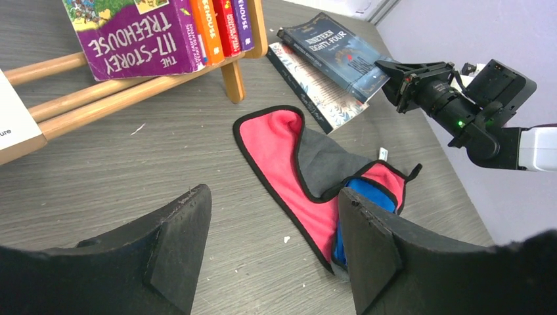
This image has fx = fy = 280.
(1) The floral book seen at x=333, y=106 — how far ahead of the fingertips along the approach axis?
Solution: The gripper's remaining advance to be level with the floral book seen at x=333, y=106 is 32.9 cm.
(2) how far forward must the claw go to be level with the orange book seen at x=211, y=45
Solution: The forward offset of the orange book seen at x=211, y=45 from the gripper's fingertips along the approach axis is 20.3 cm.
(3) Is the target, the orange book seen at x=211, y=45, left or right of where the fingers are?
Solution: To line up with the orange book seen at x=211, y=45, the gripper must shift left.
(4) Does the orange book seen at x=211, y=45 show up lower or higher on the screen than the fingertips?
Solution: The orange book seen at x=211, y=45 is higher in the shot.
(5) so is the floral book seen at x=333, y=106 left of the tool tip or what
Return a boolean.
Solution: false
